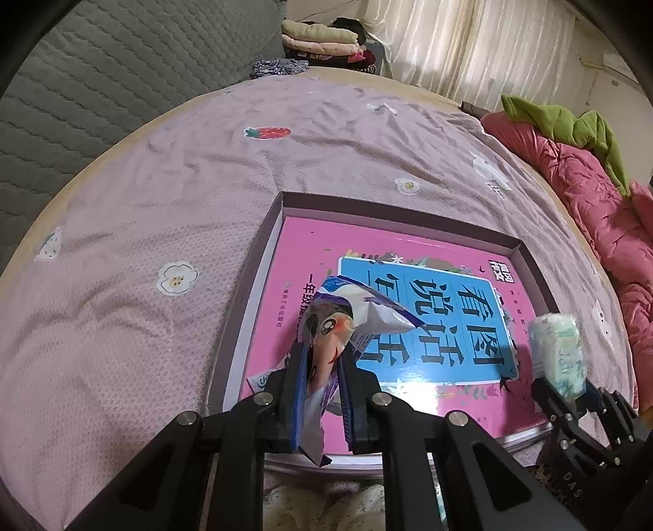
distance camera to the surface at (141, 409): 115 millimetres.
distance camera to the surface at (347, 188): 288 millimetres.
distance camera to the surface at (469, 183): 338 millimetres.
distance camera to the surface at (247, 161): 296 millimetres.
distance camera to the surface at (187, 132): 338 millimetres.
